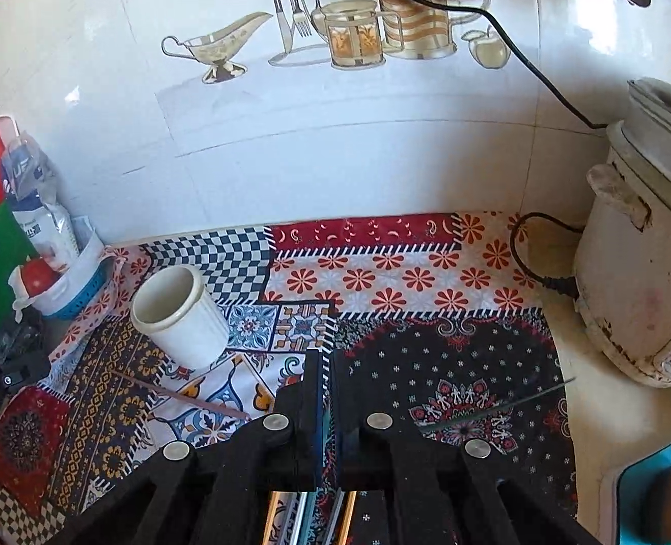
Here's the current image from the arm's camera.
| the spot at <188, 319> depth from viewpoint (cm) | 27.7 |
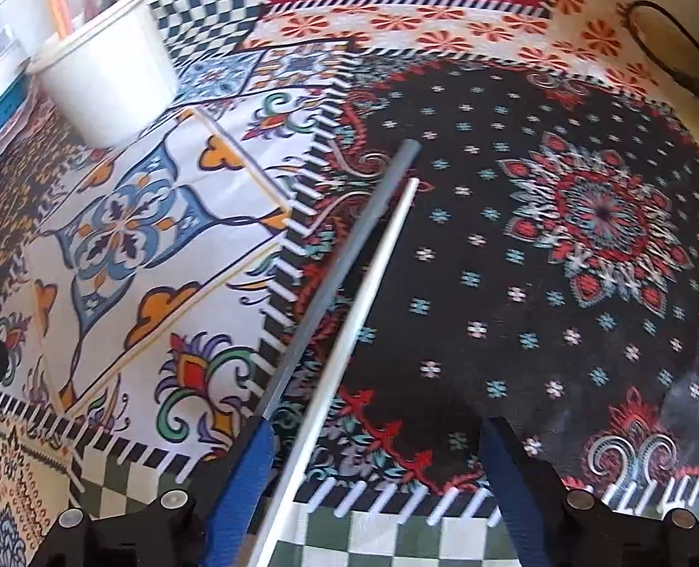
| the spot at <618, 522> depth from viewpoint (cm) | 5.3 |
